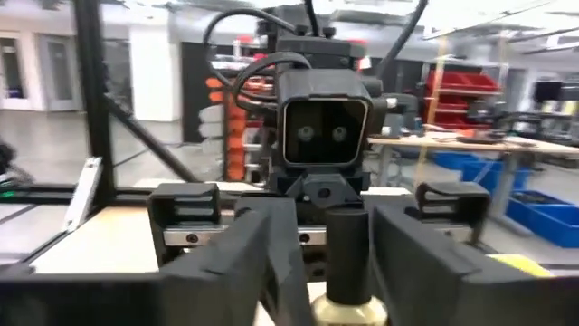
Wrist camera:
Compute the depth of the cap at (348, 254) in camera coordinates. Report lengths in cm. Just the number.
10.0

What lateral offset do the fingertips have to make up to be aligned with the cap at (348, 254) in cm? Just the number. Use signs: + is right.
+0.9

